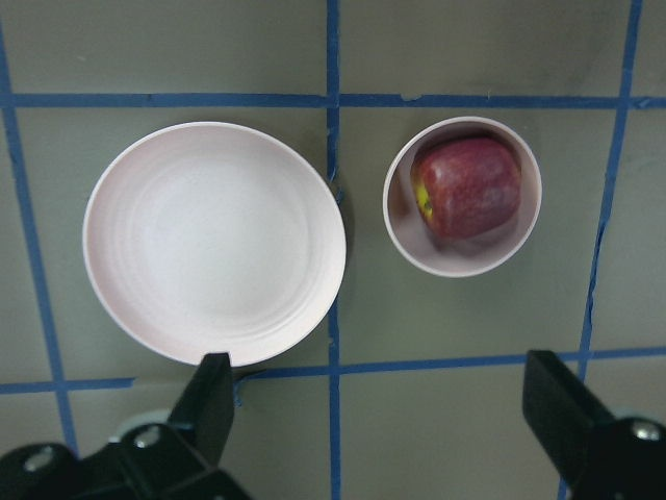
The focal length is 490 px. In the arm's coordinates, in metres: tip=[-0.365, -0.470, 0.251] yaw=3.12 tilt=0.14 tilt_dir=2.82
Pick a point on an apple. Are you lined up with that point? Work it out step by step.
Apple: pixel (468, 188)
Going straight down, the gripper lands at: (323, 225)
Offset right in the image ≈ 0.097 m
Offset up in the image ≈ 0.033 m
Image right, in the arm's axes = (cos(yaw), sin(yaw)) = (cos(3.12), sin(3.12)) = (-1.000, 0.022)
Image up, in the arm's axes = (-sin(yaw), cos(yaw)) = (-0.022, -1.000)
Move = offset right × image right + offset up × image up = 0.097 × (-1.000, 0.022) + 0.033 × (-0.022, -1.000) = (-0.098, -0.031) m
Goal = tip + move = (-0.365, -0.470) + (-0.098, -0.031) = (-0.463, -0.501) m
Distance to move = √((-0.098)² + (-0.031)²) = 0.103 m
Lined up (within 0.02 m)? 0.103 ≥ 0.02, so no
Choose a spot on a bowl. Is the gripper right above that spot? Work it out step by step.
Bowl: pixel (401, 223)
Going straight down, the gripper lands at: (323, 225)
Offset right in the image ≈ 0.059 m
Offset up in the image ≈ 0.002 m
Image right, in the arm's axes = (cos(yaw), sin(yaw)) = (cos(3.12), sin(3.12)) = (-1.000, 0.022)
Image up, in the arm's axes = (-sin(yaw), cos(yaw)) = (-0.022, -1.000)
Move = offset right × image right + offset up × image up = 0.059 × (-1.000, 0.022) + 0.002 × (-0.022, -1.000) = (-0.059, -0.001) m
Goal = tip + move = (-0.365, -0.470) + (-0.059, -0.001) = (-0.424, -0.471) m
Distance to move = √((-0.059)² + (-0.001)²) = 0.059 m
Lined up (within 0.02 m)? 0.059 ≥ 0.02, so no
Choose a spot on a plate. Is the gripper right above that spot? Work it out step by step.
Plate: pixel (214, 242)
Going straight down, the gripper lands at: (323, 225)
Offset right in the image ≈ -0.089 m
Offset up in the image ≈ -0.013 m
Image right, in the arm's axes = (cos(yaw), sin(yaw)) = (cos(3.12), sin(3.12)) = (-1.000, 0.022)
Image up, in the arm's axes = (-sin(yaw), cos(yaw)) = (-0.022, -1.000)
Move = offset right × image right + offset up × image up = -0.089 × (-1.000, 0.022) + (-0.013) × (-0.022, -1.000) = (0.089, 0.011) m
Goal = tip + move = (-0.365, -0.470) + (0.089, 0.011) = (-0.276, -0.459) m
Distance to move = √(0.089² + 0.011²) = 0.090 m
Lined up (within 0.02 m)? 0.090 ≥ 0.02, so no
